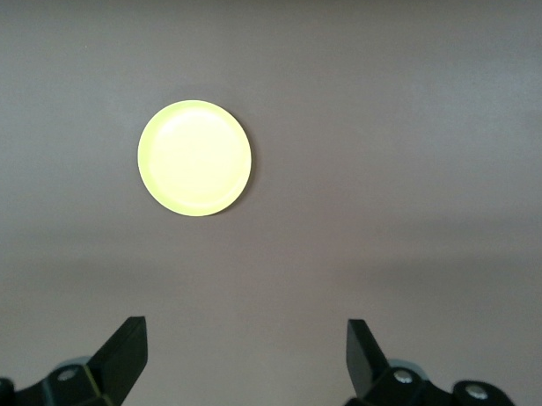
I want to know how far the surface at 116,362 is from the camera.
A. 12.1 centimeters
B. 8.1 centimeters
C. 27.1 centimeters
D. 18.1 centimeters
A
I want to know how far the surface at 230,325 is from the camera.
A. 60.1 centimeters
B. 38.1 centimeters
A
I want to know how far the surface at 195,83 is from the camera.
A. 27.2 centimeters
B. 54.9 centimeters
B
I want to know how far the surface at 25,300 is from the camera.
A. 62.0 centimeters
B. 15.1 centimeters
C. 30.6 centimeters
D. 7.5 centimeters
A
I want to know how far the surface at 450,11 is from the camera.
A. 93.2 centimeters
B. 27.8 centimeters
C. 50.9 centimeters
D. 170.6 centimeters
C
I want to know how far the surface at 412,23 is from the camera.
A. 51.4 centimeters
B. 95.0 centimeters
A
